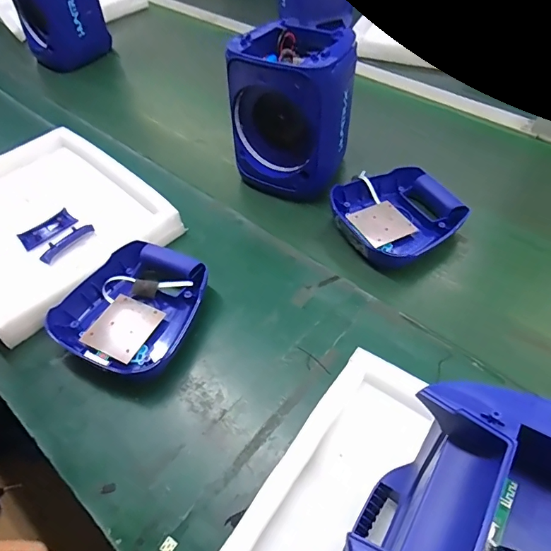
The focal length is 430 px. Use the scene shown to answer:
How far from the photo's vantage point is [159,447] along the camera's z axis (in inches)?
18.14

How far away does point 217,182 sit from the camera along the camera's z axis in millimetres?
732

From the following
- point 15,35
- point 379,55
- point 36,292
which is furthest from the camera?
point 15,35

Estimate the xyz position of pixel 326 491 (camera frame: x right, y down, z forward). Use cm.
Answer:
(5.0, 20.9, 41.7)

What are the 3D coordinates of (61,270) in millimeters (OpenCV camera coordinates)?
(-296, -6, 592)

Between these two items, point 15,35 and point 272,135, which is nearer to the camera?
point 272,135

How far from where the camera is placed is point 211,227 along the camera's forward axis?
0.661 m

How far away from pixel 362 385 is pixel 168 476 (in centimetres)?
22.5

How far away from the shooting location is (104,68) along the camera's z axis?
1107 mm

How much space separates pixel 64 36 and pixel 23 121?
26.5 cm

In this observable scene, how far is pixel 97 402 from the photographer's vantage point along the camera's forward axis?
0.487 metres

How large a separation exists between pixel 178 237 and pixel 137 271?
0.095m

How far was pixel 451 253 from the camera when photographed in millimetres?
650

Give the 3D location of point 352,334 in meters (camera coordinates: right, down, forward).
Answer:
(0.098, 0.075, 0.545)

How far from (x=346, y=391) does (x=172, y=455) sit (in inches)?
7.75

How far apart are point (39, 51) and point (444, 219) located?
107.3cm

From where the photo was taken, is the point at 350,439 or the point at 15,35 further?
the point at 15,35

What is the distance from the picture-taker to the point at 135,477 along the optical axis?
0.442 metres

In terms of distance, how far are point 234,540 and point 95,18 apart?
115.1 cm

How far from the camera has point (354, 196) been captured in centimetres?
68.6

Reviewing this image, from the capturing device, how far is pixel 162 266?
601 mm

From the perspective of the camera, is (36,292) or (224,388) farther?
(36,292)

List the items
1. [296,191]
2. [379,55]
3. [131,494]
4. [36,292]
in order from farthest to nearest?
[379,55]
[296,191]
[36,292]
[131,494]
